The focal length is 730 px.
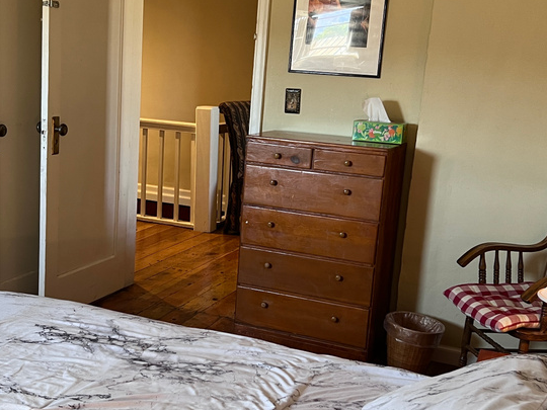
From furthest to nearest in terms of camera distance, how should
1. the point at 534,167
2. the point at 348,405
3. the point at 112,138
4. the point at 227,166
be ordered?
the point at 227,166 > the point at 112,138 > the point at 534,167 > the point at 348,405

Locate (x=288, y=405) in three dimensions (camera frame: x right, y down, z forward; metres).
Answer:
(0.03, 0.45, 1.65)

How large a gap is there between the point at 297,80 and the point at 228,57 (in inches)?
123

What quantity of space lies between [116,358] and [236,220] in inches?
161

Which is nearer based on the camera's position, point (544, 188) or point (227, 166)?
point (544, 188)

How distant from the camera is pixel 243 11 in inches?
257

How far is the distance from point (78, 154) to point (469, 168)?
6.26ft

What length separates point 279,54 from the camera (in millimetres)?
3645

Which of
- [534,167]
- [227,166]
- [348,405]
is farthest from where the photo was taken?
[227,166]

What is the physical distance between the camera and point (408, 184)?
352cm

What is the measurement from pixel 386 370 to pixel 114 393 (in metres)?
0.70

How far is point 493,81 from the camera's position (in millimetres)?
3282

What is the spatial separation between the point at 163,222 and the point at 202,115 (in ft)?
3.24

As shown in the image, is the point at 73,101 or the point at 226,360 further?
the point at 73,101

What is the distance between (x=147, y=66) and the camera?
6.95 m

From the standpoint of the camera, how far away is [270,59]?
12.0ft

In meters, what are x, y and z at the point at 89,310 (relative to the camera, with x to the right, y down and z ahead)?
(-0.56, 0.32, 2.18)

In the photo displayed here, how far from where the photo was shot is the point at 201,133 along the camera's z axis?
5.68 m

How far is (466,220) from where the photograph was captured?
11.2 feet

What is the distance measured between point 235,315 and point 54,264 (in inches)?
37.4

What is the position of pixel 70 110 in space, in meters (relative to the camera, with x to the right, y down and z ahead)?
(-1.01, -0.47, 3.59)

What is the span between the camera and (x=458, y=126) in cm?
335
